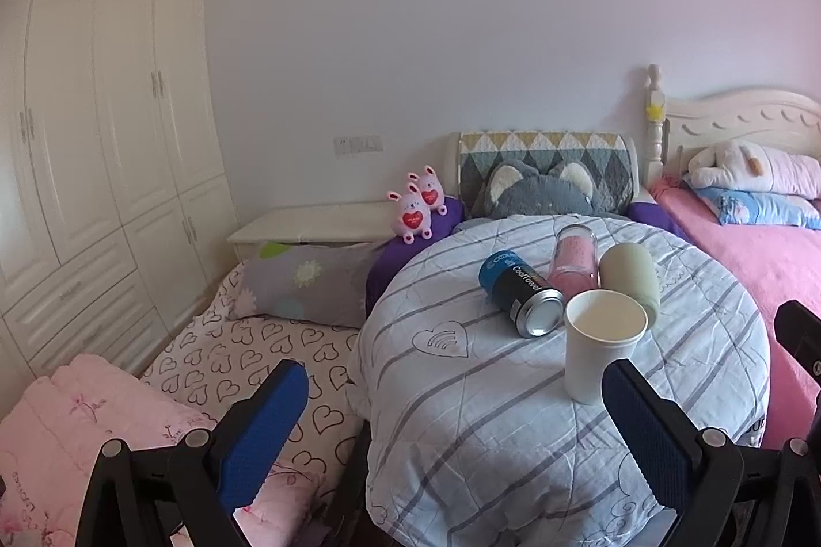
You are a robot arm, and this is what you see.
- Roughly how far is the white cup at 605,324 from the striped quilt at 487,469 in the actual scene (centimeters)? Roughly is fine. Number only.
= 17
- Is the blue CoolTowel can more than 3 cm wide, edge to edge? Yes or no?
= yes
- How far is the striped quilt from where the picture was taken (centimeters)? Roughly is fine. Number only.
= 27
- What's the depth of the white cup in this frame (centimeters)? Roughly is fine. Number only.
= 28
